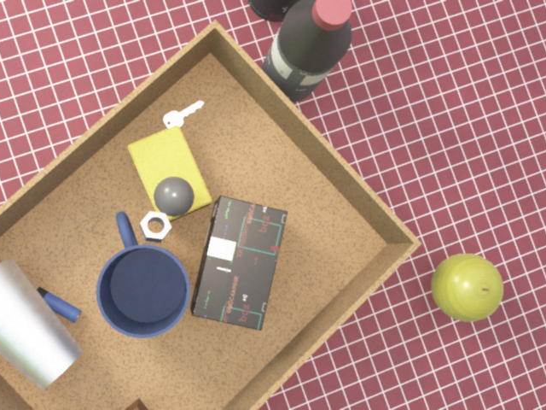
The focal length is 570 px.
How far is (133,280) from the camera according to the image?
1.946 ft

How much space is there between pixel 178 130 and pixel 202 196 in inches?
2.84

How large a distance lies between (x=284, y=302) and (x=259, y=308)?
3.34 inches

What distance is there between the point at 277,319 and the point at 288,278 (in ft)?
0.149

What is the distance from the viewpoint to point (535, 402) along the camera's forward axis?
66.5 cm

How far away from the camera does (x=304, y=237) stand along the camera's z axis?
63.2cm

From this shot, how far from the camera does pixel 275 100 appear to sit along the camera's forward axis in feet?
1.909

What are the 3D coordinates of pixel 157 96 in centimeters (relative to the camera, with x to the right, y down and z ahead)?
(-12.3, -11.6, 60.5)

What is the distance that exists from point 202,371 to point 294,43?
1.130 feet

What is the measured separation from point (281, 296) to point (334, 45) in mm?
269

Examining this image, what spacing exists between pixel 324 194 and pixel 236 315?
17.9 cm

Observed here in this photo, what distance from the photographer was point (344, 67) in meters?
0.658

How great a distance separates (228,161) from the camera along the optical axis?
624 millimetres

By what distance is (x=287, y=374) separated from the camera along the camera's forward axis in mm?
545

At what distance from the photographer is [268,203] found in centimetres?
62.8

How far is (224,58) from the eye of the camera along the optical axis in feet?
1.991

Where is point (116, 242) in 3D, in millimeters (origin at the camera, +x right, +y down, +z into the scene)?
(-165, 39, 597)

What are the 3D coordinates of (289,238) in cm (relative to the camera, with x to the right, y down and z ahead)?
(1.8, 3.7, 62.9)
